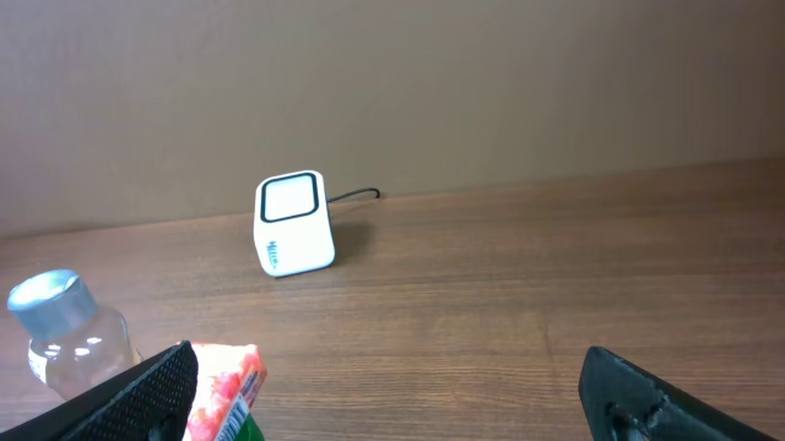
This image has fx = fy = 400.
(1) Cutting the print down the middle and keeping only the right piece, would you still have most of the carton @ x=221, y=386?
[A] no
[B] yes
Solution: [A] no
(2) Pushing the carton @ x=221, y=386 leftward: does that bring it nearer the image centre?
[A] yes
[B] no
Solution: [B] no
